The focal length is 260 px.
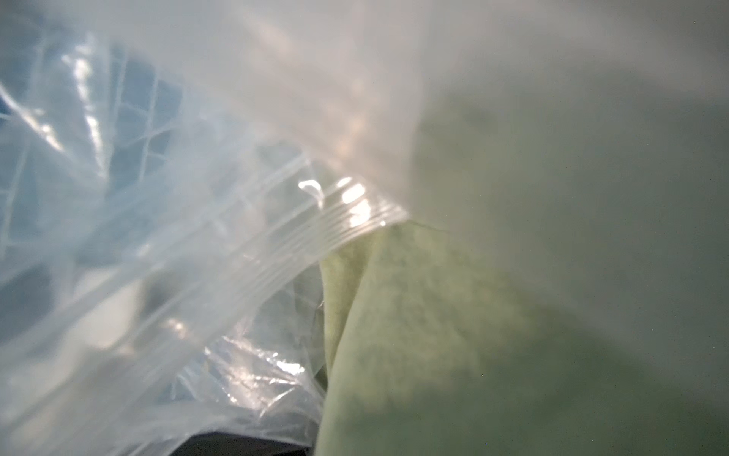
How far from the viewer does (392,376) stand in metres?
0.05

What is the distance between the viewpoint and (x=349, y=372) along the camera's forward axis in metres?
0.06

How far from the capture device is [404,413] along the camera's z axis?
67mm

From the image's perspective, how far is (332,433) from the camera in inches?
2.67

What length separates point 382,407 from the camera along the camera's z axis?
7.0 centimetres
